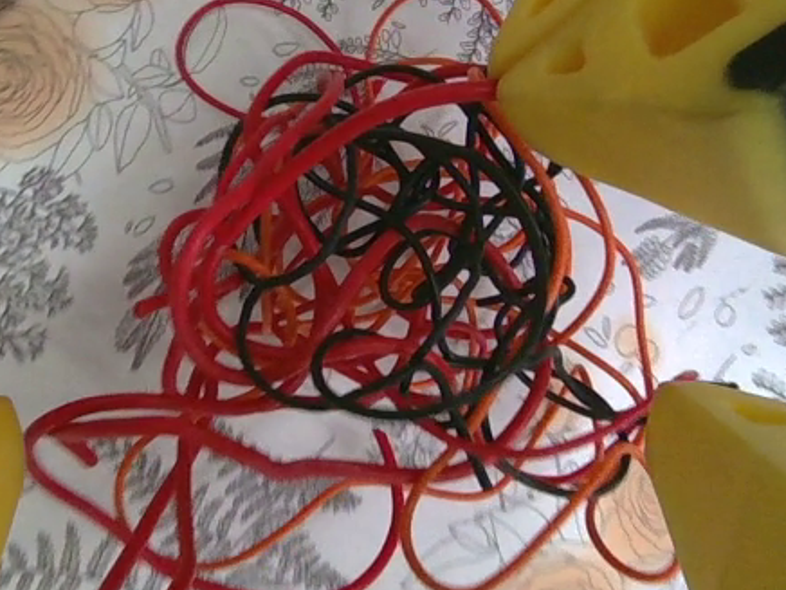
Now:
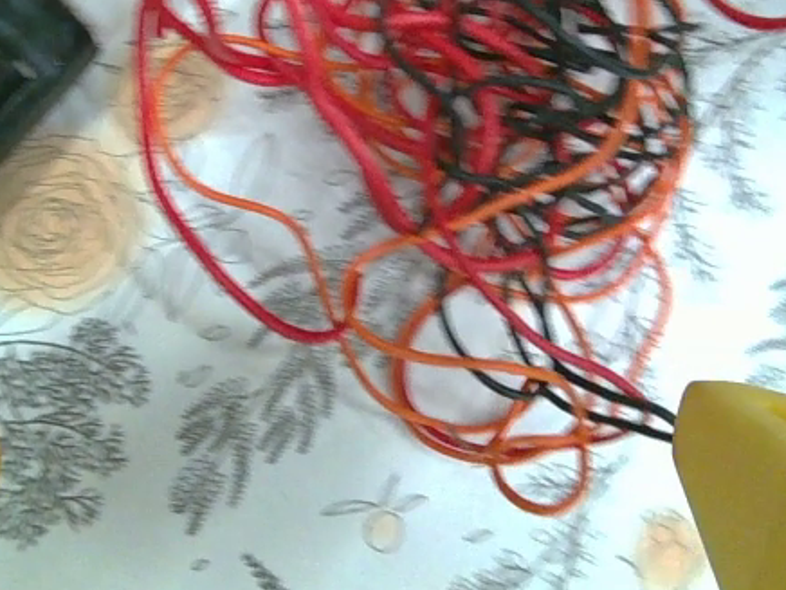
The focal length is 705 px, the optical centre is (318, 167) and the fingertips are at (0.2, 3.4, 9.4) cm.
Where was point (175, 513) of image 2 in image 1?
[119, 351]
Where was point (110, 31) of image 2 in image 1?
out of view
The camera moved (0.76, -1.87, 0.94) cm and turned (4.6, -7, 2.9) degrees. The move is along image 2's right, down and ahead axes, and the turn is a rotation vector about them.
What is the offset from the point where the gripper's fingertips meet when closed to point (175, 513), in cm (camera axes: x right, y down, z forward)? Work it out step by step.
Same point in image 1: (119, 351)
Lens distortion: small
Corrected for the turn = (119, 351) rotated by (-4.6, 7, -2.9) degrees = (216, 415)
Shift in y = 415 - 513 = -98 px
Pixels from centre = 415 - 167 = 248 px
Depth = (focal length * move down - pixels from centre * move ahead) / shift = (705 * (-1.87) - 248 * 0.94) / (-98) = (-1318.35 - 233.12) / (-98) = -1551.47 / (-98) = 15.8 cm
Right of the camera = (x - centre x) * depth / focal length = (175 - 318) * 15.8 / 705 = -3.2 cm
Down from the camera = (y - centre y) * depth / focal length = (513 - 167) * 15.8 / 705 = 7.8 cm
Offset = (right, down, depth) - fingertips = (-3.2, 7.8, 15.8) - (0.2, 3.4, 9.4) = (-3.4, 4.4, 6.4) cm
Between the fingers? no
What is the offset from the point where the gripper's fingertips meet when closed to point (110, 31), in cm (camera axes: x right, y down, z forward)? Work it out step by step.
Same point in image 1: out of view, so can't triangulate
Depth by eye ~ 14.5 cm
Right of the camera = (x - centre x) * depth / focal length = (110 - 318) * 14.5 / 705 = -4.3 cm
Down from the camera = (y - centre y) * depth / focal length = (31 - 167) * 14.5 / 705 = -2.8 cm
Offset = (right, down, depth) - fingertips = (-4.3, -2.8, 14.5) - (0.2, 3.4, 9.4) = (-4.5, -6.2, 5.1) cm
Between the fingers? no
